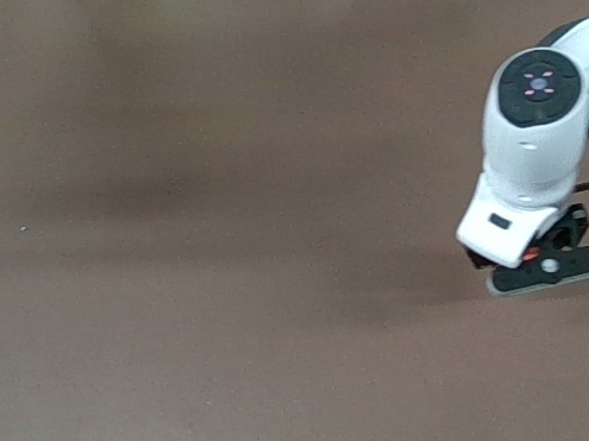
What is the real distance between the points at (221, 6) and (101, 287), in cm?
48.1
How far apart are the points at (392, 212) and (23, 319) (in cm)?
53.4
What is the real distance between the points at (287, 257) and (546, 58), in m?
0.593
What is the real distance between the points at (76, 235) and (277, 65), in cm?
39.0
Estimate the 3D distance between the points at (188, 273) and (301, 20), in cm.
43.8
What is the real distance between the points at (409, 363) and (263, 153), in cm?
37.9
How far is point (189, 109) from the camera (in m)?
1.211
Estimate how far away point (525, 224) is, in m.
0.728
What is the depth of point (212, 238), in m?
1.125
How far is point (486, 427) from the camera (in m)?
1.023
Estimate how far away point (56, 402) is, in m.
1.046
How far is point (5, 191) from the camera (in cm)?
115.6
